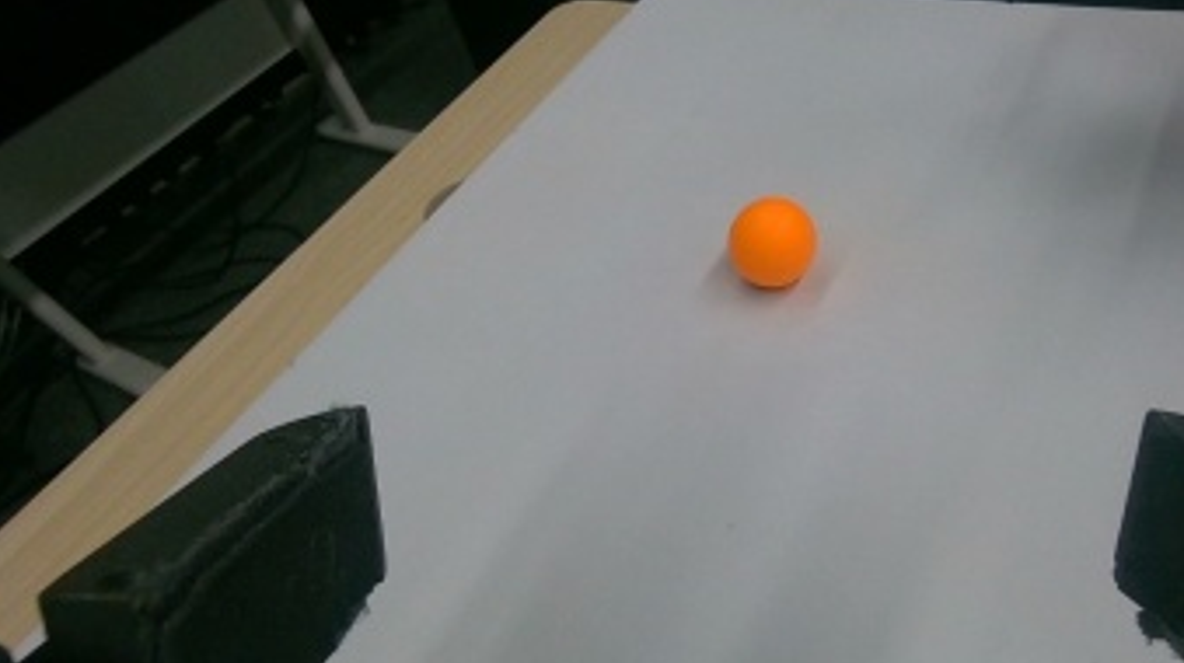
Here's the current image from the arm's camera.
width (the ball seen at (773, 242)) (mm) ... 41
